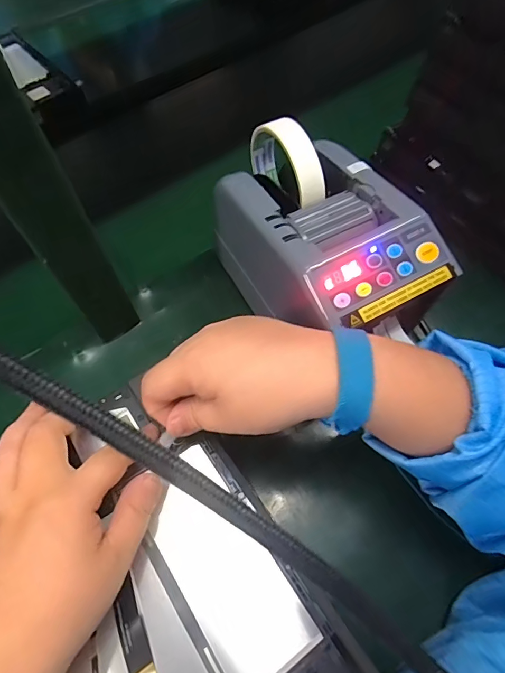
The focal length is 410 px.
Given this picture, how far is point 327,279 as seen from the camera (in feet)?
0.859

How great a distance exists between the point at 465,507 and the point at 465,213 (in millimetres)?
303

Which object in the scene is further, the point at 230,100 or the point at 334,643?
the point at 230,100

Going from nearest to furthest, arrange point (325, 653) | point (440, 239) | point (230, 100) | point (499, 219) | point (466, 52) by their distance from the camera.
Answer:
point (325, 653) → point (440, 239) → point (466, 52) → point (499, 219) → point (230, 100)

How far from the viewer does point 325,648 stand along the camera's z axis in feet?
0.695

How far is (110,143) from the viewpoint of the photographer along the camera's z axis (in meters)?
0.590

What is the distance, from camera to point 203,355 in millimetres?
216

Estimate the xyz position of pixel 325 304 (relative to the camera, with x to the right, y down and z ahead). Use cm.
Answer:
(4.7, -2.1, 26.2)

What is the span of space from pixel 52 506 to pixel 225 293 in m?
0.255

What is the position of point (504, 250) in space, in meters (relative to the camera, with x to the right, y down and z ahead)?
(0.247, -0.085, 0.399)

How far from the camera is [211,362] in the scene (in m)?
0.213

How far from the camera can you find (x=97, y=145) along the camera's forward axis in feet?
1.931

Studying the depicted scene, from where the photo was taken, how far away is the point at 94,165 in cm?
59.6

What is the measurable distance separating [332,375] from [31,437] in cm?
17.2

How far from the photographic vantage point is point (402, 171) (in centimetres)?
45.6

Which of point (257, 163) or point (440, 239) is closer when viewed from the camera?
point (440, 239)

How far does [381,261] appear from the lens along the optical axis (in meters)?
0.269

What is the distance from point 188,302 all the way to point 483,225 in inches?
12.01

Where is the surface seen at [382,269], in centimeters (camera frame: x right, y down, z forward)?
(8.5, -4.4, 26.8)

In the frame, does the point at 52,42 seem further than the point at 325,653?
Yes

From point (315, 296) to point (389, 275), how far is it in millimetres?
52

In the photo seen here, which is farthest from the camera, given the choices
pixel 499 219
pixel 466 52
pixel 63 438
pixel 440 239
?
pixel 499 219

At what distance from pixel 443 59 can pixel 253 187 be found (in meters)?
0.226
